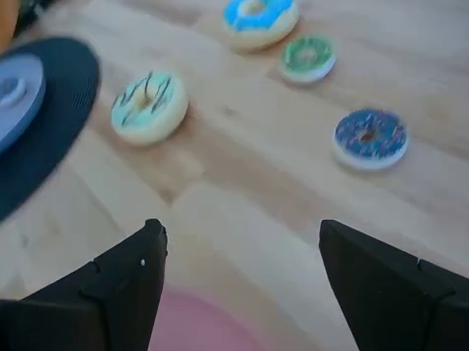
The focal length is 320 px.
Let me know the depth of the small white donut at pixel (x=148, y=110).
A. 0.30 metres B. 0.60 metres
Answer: A
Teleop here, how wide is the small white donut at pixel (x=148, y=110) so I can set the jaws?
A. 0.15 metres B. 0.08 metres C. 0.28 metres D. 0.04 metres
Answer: B
